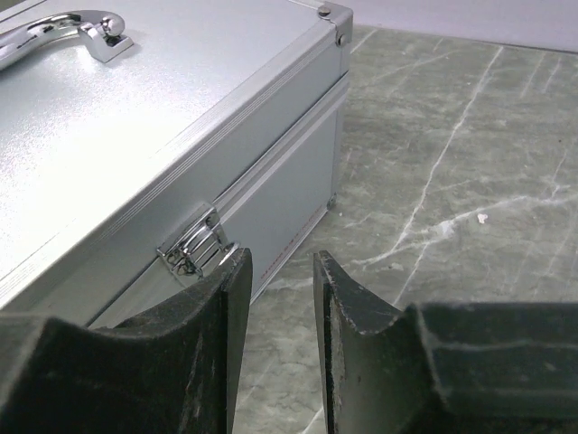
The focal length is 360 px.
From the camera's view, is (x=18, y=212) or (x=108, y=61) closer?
(x=18, y=212)

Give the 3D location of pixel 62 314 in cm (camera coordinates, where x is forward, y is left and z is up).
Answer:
(11.3, 7.5, -3.2)

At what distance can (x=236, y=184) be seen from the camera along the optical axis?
16.0 cm

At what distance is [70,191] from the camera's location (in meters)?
0.12

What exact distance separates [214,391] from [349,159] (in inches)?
10.38

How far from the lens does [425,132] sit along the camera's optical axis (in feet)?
1.13

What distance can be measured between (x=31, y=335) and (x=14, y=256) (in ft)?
0.29

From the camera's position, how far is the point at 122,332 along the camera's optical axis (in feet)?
0.21

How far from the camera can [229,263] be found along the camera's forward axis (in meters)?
0.13

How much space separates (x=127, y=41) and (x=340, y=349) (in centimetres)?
15.9

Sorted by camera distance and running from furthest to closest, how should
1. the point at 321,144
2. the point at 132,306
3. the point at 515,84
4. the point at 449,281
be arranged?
the point at 515,84 > the point at 449,281 > the point at 321,144 > the point at 132,306

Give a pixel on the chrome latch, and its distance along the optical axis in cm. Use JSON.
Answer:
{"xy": [194, 242], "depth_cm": 14.7}

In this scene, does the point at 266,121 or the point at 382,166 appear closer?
the point at 266,121

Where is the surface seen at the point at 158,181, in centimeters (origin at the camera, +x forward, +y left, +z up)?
(12.1, 4.7, 1.1)

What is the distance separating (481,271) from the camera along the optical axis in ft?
0.87

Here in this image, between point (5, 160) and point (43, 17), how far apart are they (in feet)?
0.27

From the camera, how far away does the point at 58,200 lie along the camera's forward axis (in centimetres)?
11.4

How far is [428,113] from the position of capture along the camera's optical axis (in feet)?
1.17
